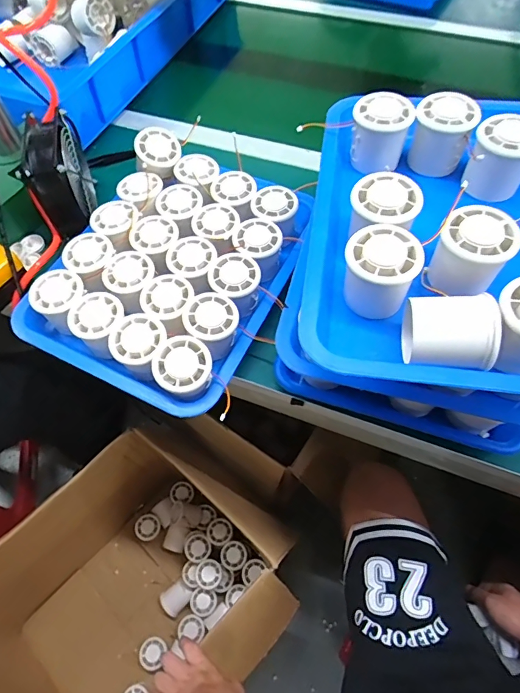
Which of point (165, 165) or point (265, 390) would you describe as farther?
point (165, 165)

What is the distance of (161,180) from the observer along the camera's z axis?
53.3 centimetres

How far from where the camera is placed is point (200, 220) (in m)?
0.507

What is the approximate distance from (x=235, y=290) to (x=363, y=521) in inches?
15.23

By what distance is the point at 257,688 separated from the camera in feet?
2.980

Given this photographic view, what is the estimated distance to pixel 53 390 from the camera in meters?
0.716

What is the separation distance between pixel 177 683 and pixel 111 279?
0.536 metres

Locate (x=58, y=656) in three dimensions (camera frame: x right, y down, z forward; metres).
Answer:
(-0.439, 0.673, 0.927)

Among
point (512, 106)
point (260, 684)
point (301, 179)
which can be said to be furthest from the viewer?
point (260, 684)

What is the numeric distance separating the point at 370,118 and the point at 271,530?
2.088 feet

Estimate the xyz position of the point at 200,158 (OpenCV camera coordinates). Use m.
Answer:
(-0.078, -0.244, 0.554)

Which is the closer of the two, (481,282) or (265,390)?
(481,282)

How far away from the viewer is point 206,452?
2.810ft

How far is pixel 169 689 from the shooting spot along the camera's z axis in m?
0.569

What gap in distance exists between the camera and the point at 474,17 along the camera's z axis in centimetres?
96.6

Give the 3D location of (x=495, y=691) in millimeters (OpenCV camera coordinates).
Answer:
(251, 368, 455)

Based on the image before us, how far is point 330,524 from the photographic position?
3.461 feet

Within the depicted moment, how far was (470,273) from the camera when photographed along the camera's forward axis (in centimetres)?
33.6

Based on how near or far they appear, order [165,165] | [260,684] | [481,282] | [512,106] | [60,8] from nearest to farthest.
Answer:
1. [481,282]
2. [512,106]
3. [165,165]
4. [60,8]
5. [260,684]

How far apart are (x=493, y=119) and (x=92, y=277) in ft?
1.407

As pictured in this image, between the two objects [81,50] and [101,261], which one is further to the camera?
[81,50]

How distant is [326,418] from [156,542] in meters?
0.748

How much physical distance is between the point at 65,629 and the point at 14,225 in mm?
882
